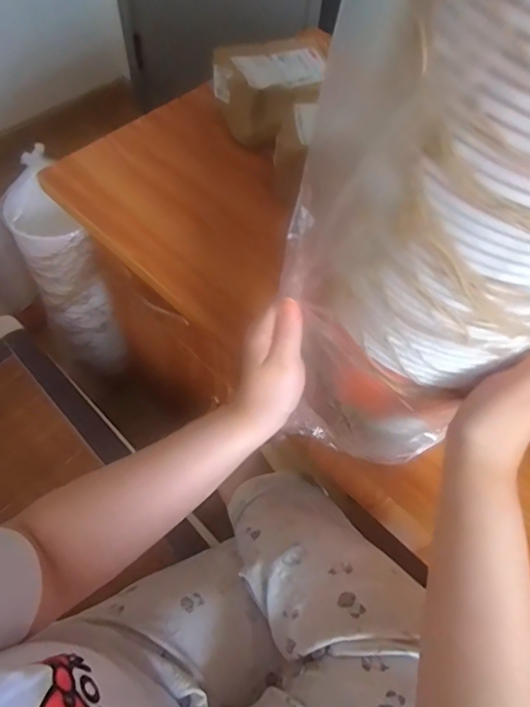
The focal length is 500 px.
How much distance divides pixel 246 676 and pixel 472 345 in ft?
1.537

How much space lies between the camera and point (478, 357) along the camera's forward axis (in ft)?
1.068

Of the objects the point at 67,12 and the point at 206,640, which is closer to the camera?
the point at 206,640

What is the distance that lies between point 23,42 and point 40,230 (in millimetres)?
1250

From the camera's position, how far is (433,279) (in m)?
0.277

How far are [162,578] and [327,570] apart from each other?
0.737ft

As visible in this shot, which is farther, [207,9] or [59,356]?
[207,9]

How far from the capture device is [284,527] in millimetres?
573

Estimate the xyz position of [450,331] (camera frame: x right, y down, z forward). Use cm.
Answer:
(11.2, -1.3, 30.2)

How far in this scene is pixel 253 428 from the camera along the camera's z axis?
0.434m

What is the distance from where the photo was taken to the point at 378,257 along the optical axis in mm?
300

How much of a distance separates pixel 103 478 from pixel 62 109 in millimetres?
1846

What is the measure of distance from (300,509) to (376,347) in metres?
0.306

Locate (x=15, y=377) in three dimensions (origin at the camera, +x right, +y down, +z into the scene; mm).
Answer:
(-426, 42, 840)

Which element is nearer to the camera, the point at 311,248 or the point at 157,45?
the point at 311,248

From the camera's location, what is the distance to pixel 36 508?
425 millimetres

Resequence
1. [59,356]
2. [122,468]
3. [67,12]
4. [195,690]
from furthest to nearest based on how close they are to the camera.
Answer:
[67,12] > [59,356] > [195,690] > [122,468]

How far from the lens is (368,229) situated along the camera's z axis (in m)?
0.306

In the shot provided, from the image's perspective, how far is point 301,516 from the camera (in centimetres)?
58.4

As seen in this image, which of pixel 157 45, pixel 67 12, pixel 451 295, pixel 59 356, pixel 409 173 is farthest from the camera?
pixel 157 45

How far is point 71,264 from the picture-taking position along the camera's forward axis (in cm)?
87.1

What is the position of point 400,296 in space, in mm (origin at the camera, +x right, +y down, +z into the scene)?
(82, -34, 304)

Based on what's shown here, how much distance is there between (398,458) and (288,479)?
8.75 inches
